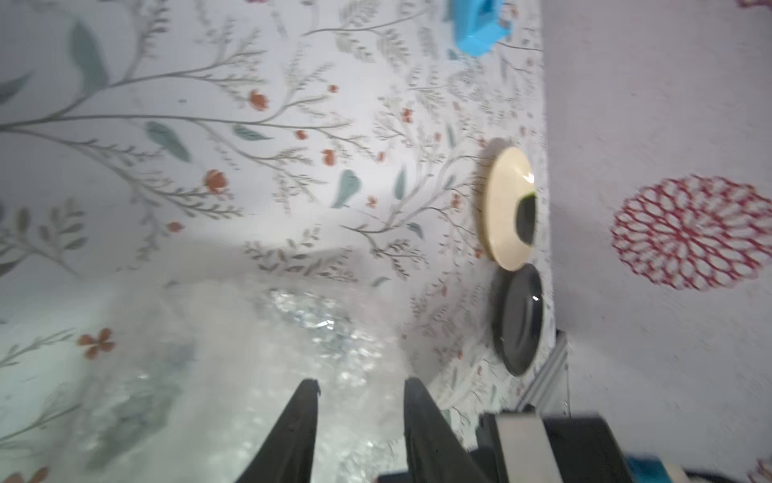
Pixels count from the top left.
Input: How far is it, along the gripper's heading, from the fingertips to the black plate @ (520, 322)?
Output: 0.257 meters
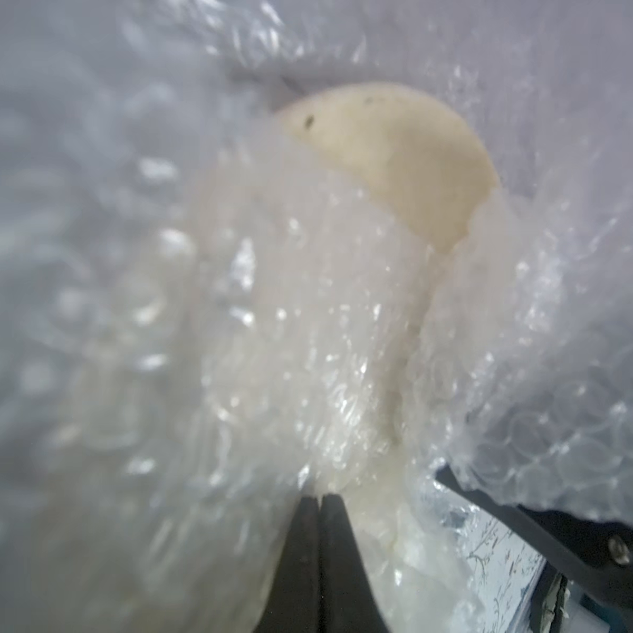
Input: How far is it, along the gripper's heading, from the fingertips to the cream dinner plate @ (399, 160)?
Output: 0.026 meters
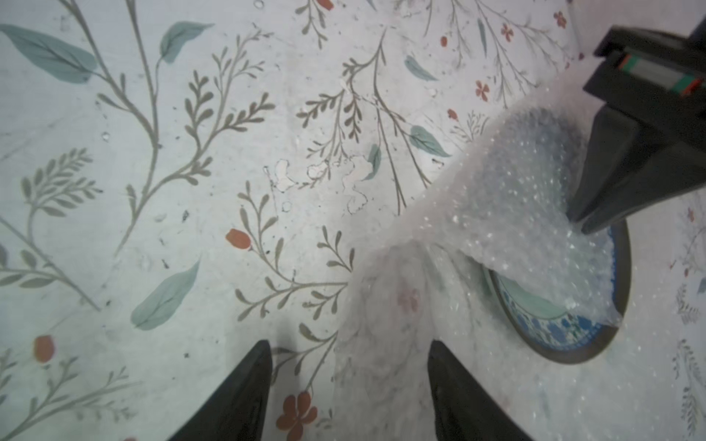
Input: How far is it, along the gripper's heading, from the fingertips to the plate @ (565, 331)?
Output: 0.053 meters
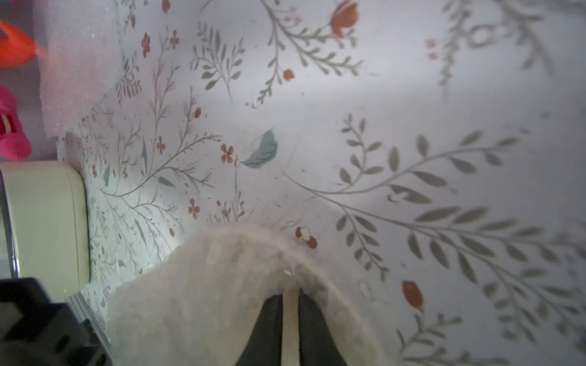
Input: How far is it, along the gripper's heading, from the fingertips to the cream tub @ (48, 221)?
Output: 0.162 meters
